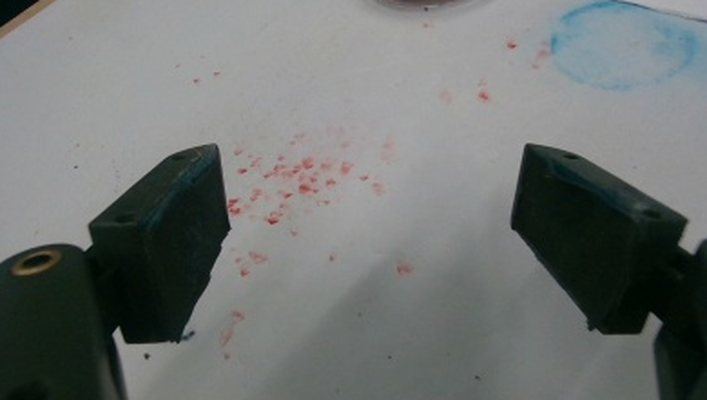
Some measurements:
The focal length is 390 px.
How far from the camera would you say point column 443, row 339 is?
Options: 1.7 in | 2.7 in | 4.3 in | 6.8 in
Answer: 4.3 in
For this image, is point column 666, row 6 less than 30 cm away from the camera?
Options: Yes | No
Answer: Yes
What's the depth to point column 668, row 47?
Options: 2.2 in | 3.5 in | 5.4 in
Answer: 5.4 in
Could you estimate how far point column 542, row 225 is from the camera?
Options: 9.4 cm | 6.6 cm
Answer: 9.4 cm
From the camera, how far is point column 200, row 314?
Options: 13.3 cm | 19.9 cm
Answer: 13.3 cm
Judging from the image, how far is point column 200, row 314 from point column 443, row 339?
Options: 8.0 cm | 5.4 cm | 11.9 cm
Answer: 8.0 cm
